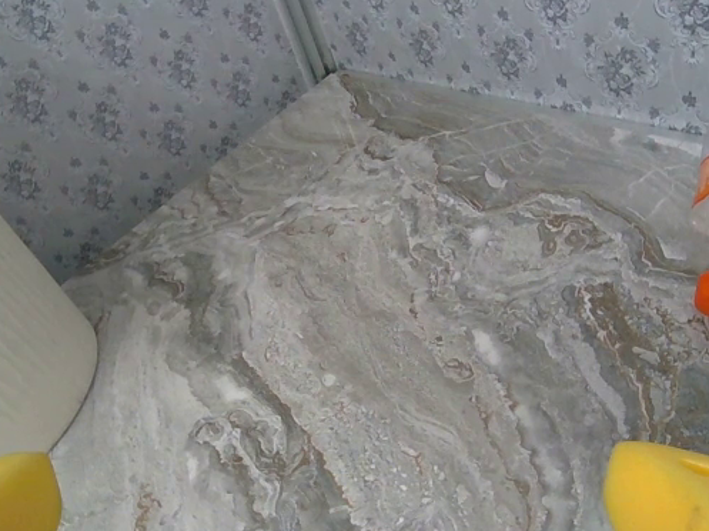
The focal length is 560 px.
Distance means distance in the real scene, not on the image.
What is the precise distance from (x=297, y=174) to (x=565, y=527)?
43.0 centimetres

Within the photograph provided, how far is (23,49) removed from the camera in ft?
1.833

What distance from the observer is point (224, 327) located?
48.0cm

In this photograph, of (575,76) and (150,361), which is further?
(575,76)

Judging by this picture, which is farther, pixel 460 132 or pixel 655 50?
pixel 460 132

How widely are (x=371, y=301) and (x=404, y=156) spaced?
19.1cm

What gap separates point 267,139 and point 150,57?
168mm

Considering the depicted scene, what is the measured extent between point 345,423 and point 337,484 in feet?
0.140

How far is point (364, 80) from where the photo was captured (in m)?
0.713

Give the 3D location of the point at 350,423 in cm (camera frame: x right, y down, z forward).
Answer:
(-0.3, 10.7, 37.9)

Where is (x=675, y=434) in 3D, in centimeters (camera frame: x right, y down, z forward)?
(17.7, 9.3, 31.5)

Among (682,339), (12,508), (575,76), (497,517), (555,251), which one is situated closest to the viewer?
(12,508)

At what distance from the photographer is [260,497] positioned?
0.360 metres

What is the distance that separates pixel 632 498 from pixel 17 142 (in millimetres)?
667

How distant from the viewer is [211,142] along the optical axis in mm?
748

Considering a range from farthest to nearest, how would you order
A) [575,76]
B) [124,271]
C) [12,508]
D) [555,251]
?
[124,271] → [575,76] → [555,251] → [12,508]

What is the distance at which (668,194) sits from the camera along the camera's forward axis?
433mm

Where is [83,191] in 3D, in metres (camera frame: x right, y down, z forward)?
(-0.327, -0.089, 0.653)

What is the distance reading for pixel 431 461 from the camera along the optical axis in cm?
34.4

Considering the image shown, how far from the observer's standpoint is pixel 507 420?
348 mm

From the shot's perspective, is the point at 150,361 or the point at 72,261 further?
the point at 72,261

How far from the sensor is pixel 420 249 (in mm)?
474

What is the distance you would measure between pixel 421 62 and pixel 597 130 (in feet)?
0.805
